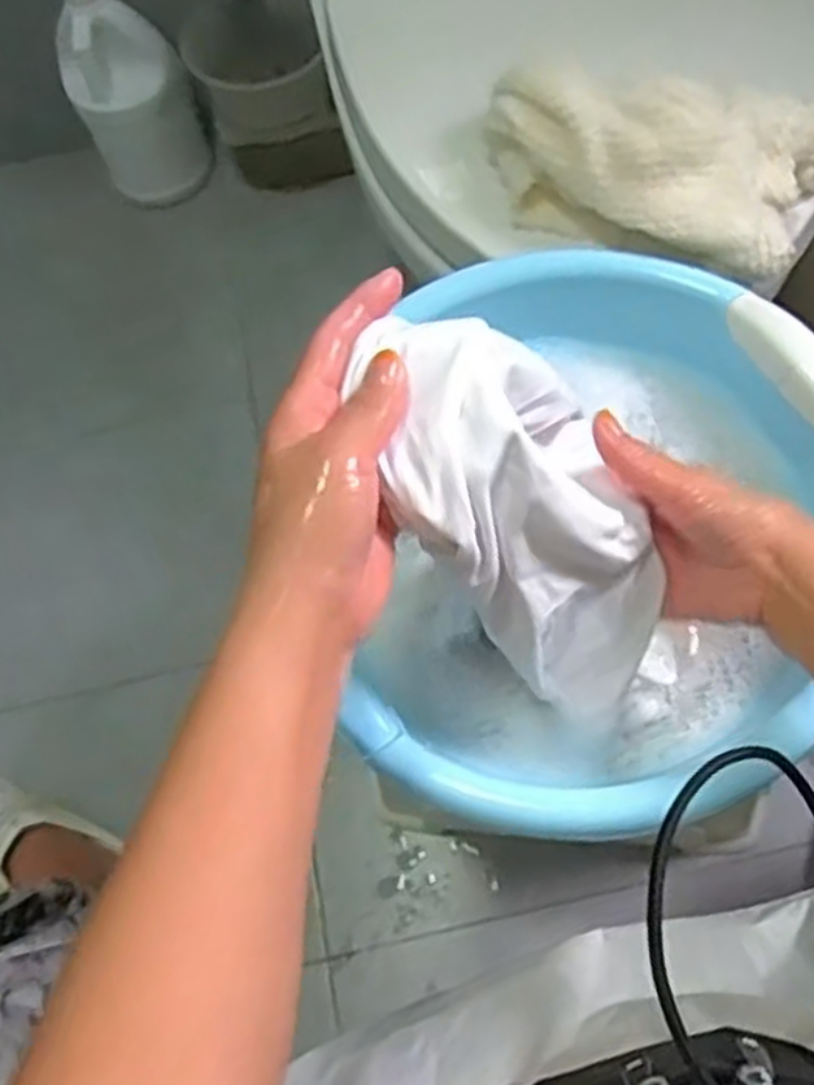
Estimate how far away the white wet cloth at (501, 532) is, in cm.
46.4
